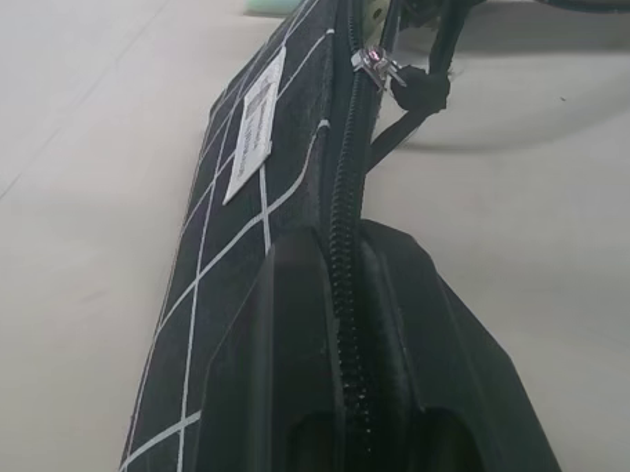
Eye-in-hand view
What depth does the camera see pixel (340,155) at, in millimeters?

97

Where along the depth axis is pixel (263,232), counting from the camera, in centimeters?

12.2

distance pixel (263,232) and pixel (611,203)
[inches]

5.3

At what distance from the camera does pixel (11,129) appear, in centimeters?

37.5

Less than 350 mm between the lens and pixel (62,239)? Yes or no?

Yes

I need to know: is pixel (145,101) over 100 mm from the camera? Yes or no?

Yes

